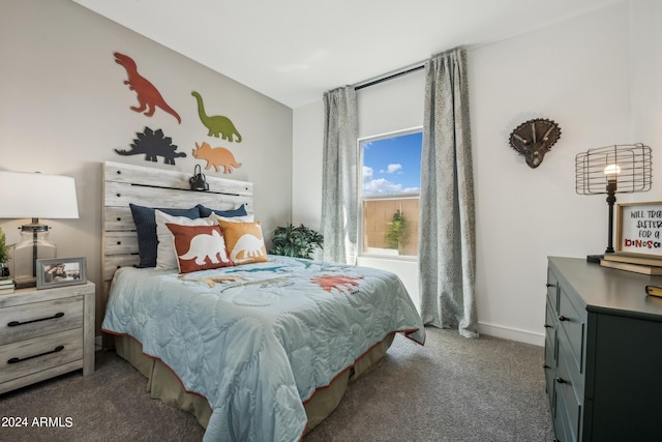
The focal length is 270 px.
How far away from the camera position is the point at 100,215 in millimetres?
2176

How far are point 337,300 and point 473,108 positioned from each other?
228cm

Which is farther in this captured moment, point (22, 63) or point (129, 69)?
point (129, 69)

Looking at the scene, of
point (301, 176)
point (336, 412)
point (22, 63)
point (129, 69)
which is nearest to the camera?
point (336, 412)

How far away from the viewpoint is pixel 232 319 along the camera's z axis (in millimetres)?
1200

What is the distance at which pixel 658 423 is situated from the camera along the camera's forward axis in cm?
65

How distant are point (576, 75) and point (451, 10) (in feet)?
3.66

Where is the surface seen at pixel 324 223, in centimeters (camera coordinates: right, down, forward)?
(-9, 3, 351)

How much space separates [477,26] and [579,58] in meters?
0.83

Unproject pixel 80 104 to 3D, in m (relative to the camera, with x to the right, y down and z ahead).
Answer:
(-1.91, -0.89, 2.08)

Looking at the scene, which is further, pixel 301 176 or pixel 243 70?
pixel 301 176

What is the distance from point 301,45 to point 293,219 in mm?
2157

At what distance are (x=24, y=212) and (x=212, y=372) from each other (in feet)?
4.78

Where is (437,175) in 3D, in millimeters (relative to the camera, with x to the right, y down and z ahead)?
(1033, -444, 2664)

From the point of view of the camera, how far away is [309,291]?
1.54 metres

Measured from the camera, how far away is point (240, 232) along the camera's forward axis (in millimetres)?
2410

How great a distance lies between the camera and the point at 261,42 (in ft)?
8.34

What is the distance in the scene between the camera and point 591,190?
6.89 ft

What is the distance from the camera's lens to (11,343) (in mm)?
1512

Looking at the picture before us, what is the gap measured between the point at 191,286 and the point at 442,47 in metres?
2.91

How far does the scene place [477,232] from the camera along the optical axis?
8.49 ft

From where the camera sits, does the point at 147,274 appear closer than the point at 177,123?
Yes

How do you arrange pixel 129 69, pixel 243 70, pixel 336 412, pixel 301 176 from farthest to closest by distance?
pixel 301 176 → pixel 243 70 → pixel 129 69 → pixel 336 412
